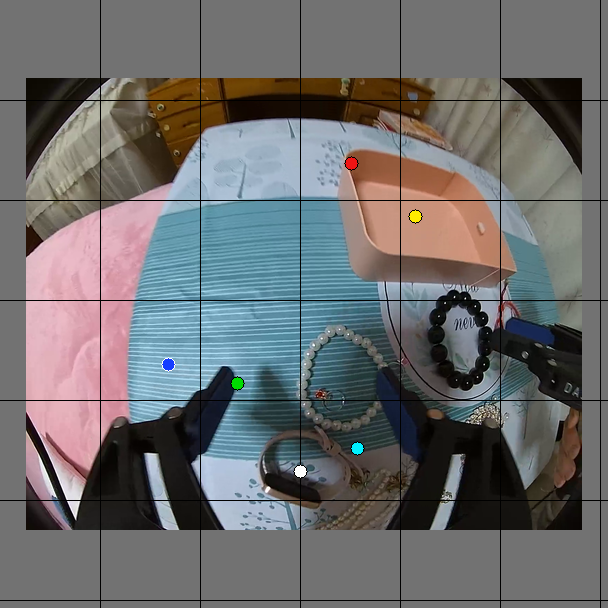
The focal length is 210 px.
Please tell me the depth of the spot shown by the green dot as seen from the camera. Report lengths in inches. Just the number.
5.7
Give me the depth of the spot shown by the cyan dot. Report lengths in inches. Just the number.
5.3
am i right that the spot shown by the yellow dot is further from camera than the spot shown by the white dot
Yes.
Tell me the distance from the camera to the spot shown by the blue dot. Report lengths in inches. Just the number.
5.7
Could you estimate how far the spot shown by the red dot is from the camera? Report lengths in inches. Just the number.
6.5
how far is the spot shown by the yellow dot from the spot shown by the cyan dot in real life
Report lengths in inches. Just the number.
9.0
